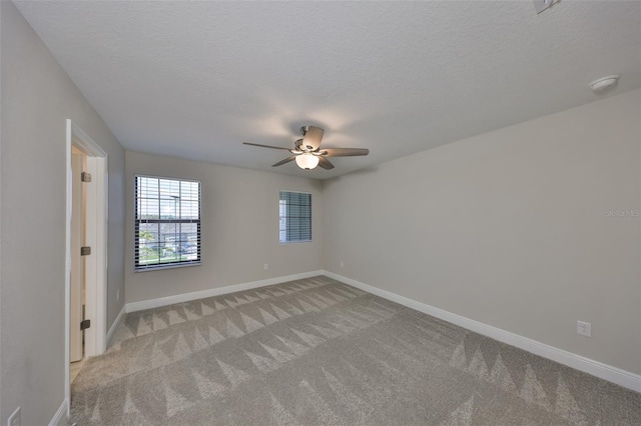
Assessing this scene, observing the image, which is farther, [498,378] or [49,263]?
[498,378]

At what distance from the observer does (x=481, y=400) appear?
1.73 meters

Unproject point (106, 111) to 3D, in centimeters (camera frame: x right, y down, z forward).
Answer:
(-200, -95, 212)

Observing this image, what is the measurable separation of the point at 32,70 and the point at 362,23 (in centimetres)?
176

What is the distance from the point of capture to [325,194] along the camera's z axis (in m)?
5.38

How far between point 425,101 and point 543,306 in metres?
2.36

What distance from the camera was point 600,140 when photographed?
199 cm

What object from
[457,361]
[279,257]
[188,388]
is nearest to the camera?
[188,388]

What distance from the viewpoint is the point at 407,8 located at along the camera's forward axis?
109cm

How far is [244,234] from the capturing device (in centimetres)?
439

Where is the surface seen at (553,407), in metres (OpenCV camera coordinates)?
(1.71, 1.43, 1.66)

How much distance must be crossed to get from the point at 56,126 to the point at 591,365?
14.8 feet

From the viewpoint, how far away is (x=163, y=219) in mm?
3635

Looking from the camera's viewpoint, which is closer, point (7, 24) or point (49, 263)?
point (7, 24)

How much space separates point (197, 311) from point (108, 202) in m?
1.86

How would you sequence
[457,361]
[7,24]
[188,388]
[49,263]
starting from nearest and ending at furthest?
1. [7,24]
2. [49,263]
3. [188,388]
4. [457,361]

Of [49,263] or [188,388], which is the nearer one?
[49,263]

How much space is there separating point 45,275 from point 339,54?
7.13 feet

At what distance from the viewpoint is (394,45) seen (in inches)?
52.0

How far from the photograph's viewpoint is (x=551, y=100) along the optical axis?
1.96 m

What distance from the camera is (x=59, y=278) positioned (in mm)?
1467

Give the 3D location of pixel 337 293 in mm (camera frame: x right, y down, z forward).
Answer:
(302, 1474, 4148)

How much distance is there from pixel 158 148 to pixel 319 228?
345 centimetres
